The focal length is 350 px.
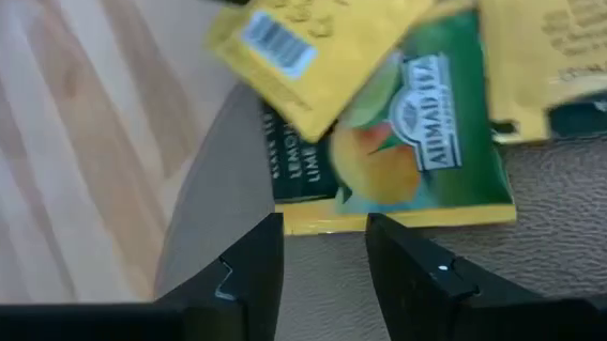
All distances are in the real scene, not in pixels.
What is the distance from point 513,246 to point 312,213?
5.9cm

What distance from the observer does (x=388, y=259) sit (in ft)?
0.290

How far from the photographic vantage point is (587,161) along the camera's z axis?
0.087 meters

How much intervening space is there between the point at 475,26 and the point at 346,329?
3.95 inches

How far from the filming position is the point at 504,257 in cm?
9.4

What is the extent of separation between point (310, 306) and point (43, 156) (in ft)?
0.661

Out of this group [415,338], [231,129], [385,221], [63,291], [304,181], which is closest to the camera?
[415,338]

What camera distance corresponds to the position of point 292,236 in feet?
0.415

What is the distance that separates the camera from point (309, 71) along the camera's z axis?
114mm

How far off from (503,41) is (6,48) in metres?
0.317

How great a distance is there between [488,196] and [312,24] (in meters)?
0.075

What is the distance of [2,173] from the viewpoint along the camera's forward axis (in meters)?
0.244

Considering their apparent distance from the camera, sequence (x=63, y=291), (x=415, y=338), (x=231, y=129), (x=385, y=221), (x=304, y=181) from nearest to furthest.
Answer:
(x=415, y=338)
(x=385, y=221)
(x=304, y=181)
(x=231, y=129)
(x=63, y=291)

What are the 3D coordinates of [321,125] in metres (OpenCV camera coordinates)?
(0.006, -0.014, 0.113)

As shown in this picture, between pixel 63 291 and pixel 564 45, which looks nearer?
pixel 564 45

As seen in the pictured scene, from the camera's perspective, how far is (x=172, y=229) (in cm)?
15.7

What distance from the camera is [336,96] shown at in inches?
4.34

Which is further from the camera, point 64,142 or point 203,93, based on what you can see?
point 64,142

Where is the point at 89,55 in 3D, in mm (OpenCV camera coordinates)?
(-123, -67, 197)

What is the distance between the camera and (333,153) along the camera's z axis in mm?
114

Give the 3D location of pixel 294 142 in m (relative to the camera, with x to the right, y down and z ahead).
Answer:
(-0.003, -0.010, 0.121)

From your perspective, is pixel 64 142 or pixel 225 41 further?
pixel 64 142

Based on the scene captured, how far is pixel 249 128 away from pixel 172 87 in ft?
0.169
